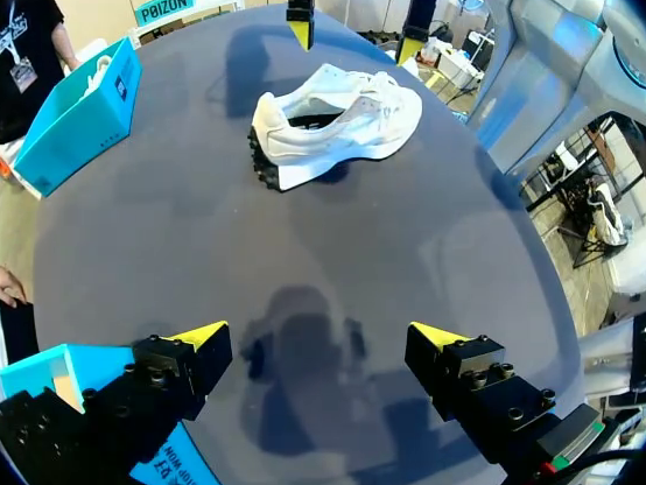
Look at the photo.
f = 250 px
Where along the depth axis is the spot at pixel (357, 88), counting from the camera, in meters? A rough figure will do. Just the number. 0.29
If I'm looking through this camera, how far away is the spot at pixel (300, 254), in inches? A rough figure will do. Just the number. 12
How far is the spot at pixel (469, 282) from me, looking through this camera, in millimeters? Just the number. 295
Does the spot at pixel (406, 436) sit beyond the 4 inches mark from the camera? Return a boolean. true
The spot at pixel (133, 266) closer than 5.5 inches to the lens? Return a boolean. false
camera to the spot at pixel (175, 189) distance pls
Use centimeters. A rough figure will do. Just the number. 31
